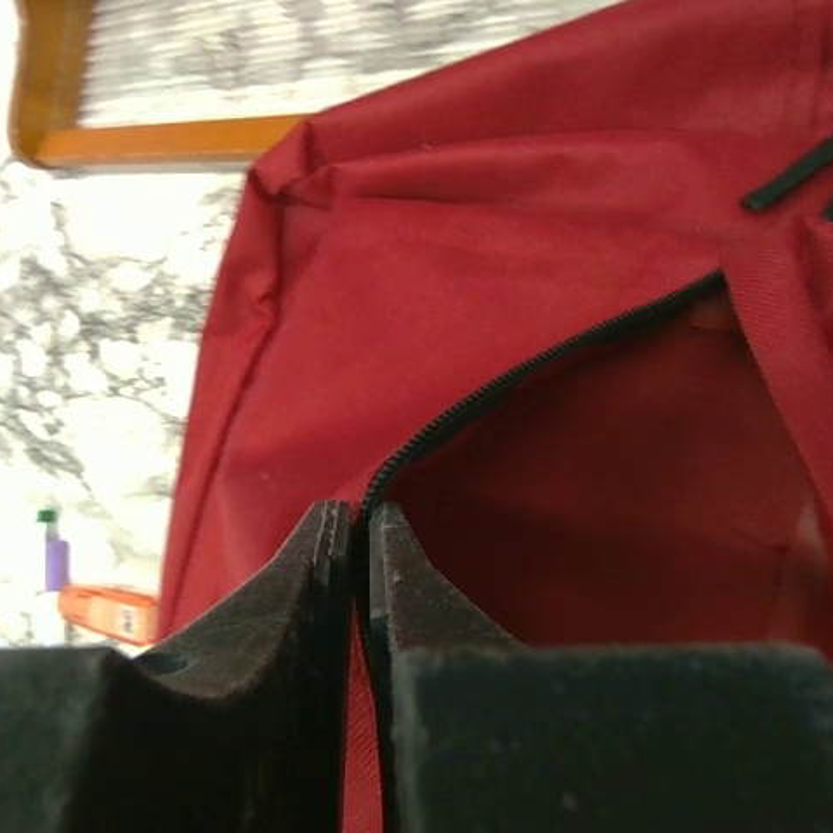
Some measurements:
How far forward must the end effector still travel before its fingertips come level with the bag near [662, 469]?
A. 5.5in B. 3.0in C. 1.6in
C
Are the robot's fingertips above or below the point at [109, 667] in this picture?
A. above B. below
A
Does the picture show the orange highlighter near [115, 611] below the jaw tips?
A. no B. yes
B
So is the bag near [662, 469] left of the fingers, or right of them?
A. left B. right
B
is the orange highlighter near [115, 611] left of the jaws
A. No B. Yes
B
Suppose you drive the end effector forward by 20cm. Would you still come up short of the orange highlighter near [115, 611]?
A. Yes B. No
B
